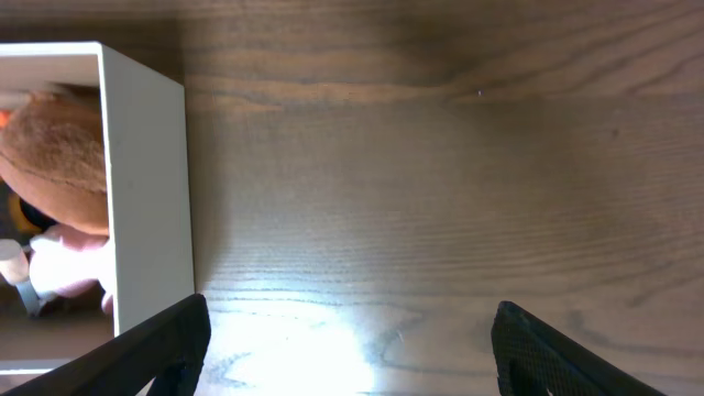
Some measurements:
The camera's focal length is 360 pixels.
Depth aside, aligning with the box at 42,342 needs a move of 207 mm left and 117 mm down.
